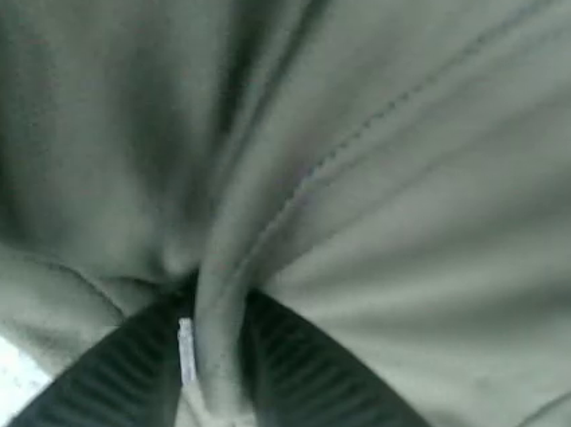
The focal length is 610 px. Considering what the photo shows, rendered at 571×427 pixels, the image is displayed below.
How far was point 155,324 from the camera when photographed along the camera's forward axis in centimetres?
11.6

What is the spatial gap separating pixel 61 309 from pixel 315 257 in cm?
5.6

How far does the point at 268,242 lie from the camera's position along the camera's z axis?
5.14 inches

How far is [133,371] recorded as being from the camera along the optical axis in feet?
0.334

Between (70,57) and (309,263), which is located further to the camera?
(309,263)

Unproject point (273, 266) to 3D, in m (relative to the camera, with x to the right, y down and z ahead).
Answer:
(-0.003, 0.012, 0.133)

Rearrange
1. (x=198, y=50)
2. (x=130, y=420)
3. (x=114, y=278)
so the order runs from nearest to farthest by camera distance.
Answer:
(x=130, y=420)
(x=198, y=50)
(x=114, y=278)

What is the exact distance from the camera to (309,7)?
11.0 centimetres

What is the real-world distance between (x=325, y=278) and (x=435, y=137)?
0.039 meters

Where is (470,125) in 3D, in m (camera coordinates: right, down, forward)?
(0.038, -0.018, 0.127)

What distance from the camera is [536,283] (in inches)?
5.57

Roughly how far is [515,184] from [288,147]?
1.96 inches

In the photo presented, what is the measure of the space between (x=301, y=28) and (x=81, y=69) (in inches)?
1.64

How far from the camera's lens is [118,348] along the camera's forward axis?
10.7 cm

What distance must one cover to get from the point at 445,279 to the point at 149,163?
0.070m

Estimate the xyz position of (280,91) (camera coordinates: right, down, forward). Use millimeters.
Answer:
(-1, -23, 116)

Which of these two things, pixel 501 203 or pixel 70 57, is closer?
pixel 70 57

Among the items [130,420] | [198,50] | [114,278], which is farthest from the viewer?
[114,278]

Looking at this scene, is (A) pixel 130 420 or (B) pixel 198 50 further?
(B) pixel 198 50

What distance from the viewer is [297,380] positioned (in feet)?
0.331

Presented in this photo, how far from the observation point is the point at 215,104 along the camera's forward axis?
11.7 centimetres

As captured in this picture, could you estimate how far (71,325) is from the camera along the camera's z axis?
0.130 metres
